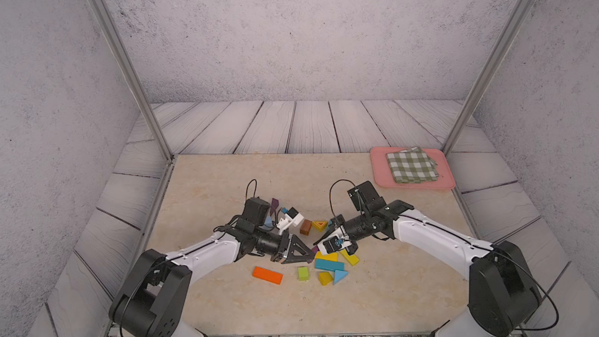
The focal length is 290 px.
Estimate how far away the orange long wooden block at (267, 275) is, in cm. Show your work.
Real size: about 9.4 cm
Edge pixels: (253, 271), (281, 279)
Apparent size = sqrt((281 - 253)^2 + (279 - 271)^2) = 29 px
Depth = focal length * real size / apparent size = 290 * 9.4 / 29 = 94.0 cm
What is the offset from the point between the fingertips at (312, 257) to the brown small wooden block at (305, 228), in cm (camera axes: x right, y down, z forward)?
-0.6, -3.8, 22.3
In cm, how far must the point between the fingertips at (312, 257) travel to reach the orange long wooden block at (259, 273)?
23.0
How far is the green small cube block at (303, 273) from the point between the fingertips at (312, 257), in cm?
13.4
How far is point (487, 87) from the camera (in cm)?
99.8
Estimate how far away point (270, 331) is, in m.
0.804
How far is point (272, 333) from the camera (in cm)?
80.8
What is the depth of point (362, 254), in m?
0.947
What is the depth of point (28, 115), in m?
0.602
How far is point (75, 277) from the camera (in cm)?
72.9
